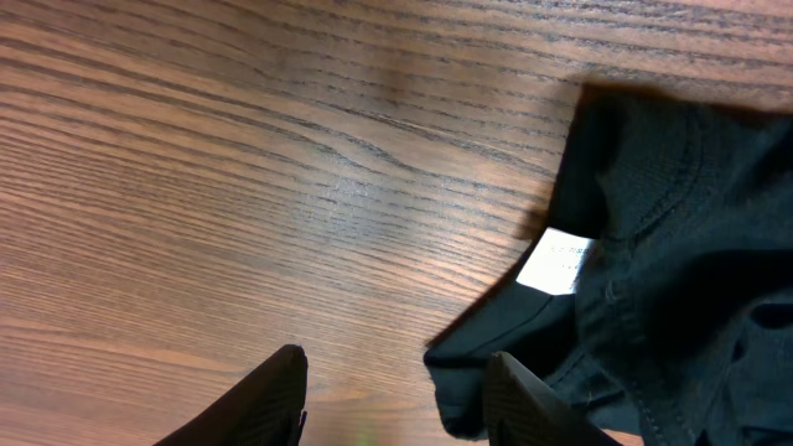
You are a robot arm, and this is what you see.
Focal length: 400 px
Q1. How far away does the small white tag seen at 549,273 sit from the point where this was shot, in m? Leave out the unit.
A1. 0.145

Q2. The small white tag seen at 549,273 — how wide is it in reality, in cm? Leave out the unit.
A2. 1.9

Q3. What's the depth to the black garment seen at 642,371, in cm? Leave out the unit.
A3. 15.2

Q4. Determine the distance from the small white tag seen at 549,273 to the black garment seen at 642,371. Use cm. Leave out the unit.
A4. 5.5

